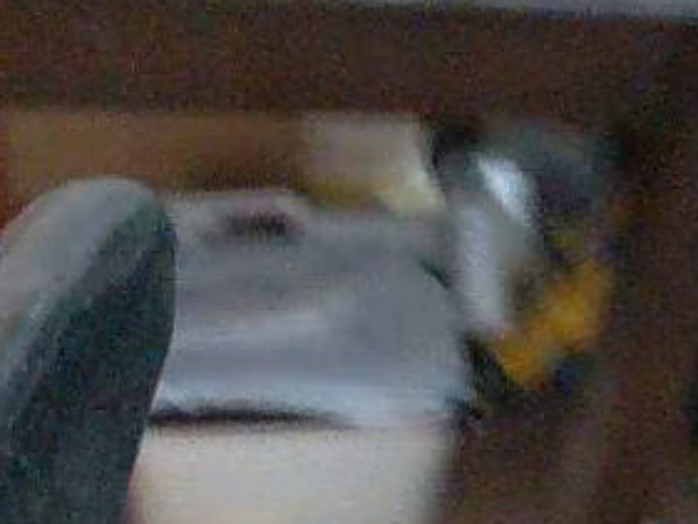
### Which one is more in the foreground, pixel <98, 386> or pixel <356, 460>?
pixel <98, 386>

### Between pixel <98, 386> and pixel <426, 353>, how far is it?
about 85.3 cm

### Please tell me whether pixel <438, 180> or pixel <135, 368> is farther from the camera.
pixel <438, 180>

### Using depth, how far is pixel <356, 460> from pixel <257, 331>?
about 15.1 cm

